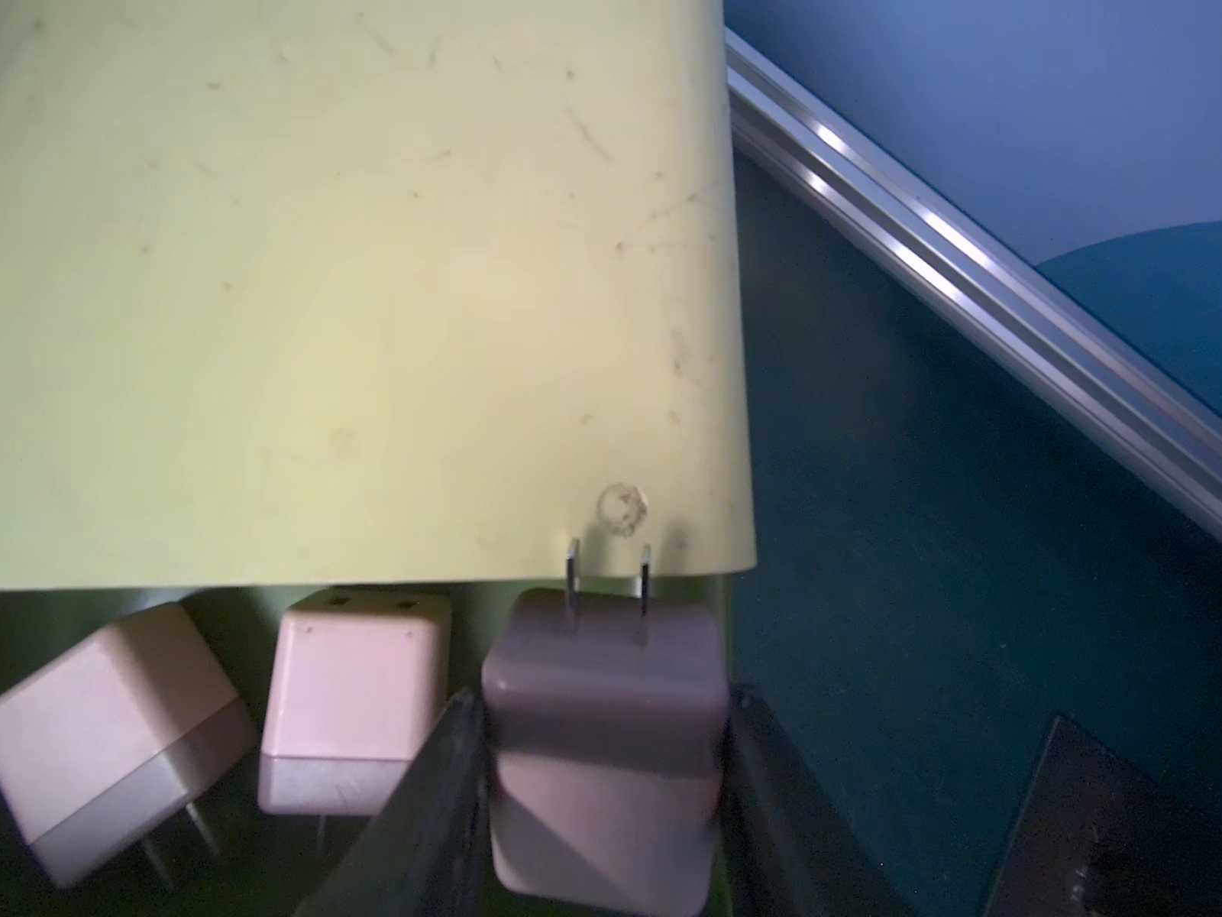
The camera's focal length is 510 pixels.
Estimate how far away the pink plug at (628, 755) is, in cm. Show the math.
Actual size ≈ 3.8 cm
Endpoints: (491, 745), (721, 762)
Size in pixels = √((721 - 491)² + (762 - 745)²) = 231 px
Depth = focal length × actual size / size in pixels = 510 × 3.8 / 231 = 8.4 cm
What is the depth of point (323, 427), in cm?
10.2
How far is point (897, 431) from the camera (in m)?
0.344
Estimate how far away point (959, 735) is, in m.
0.307
